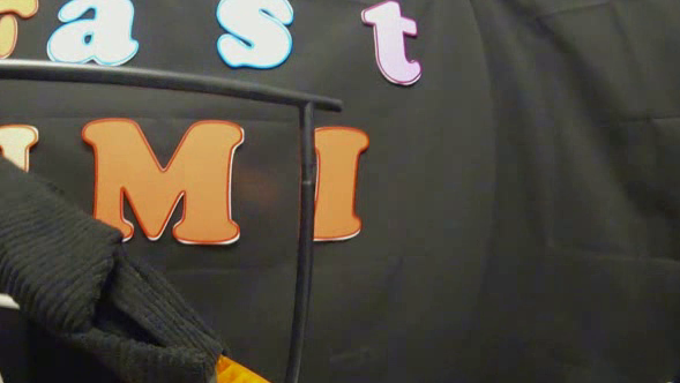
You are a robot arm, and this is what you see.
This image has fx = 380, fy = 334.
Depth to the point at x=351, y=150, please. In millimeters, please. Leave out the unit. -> 978
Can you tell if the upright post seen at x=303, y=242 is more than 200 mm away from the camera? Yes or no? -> Yes
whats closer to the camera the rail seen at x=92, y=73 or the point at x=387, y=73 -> rail seen at x=92, y=73
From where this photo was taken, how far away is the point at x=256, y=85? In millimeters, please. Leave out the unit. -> 370
